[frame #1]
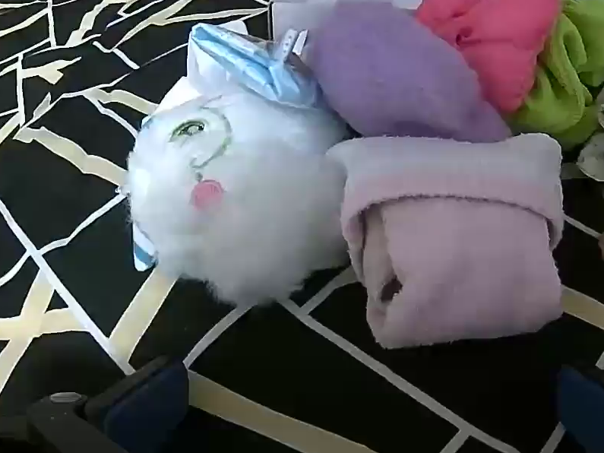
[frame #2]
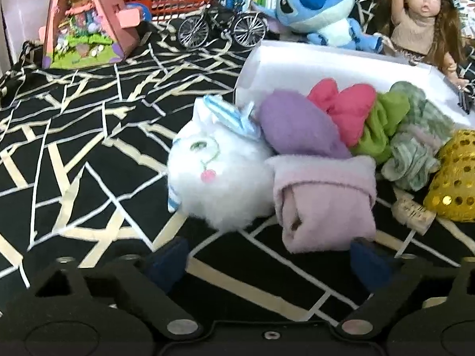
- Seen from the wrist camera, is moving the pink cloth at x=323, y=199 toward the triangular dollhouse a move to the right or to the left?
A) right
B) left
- B
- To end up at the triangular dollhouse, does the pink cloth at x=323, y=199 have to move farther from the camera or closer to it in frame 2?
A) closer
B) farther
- B
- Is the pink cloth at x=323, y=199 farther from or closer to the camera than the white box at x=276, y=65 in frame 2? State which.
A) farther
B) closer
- B
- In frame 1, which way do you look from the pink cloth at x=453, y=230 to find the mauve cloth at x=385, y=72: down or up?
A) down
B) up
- B
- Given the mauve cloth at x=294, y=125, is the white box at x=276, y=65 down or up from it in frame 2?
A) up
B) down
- A
